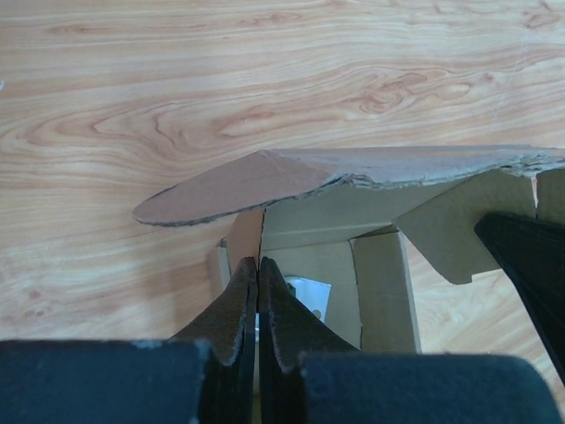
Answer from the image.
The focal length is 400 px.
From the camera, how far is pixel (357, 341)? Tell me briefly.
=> The picture puts pixel (357, 341) at a depth of 29.8 centimeters.
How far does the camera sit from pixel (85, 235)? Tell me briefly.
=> Pixel (85, 235) has a depth from the camera of 24.1 centimeters.
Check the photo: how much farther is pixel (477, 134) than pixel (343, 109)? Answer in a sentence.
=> The distance from the camera to pixel (477, 134) exceeds that to pixel (343, 109) by 5.5 centimeters.
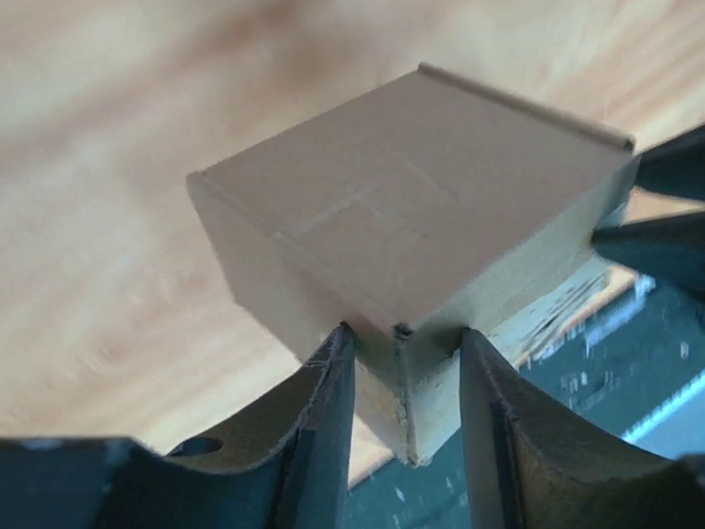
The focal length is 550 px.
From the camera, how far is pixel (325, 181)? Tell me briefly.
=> The picture puts pixel (325, 181) at a depth of 17.0 centimeters.
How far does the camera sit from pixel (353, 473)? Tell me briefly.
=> Pixel (353, 473) has a depth from the camera of 36.3 centimeters.
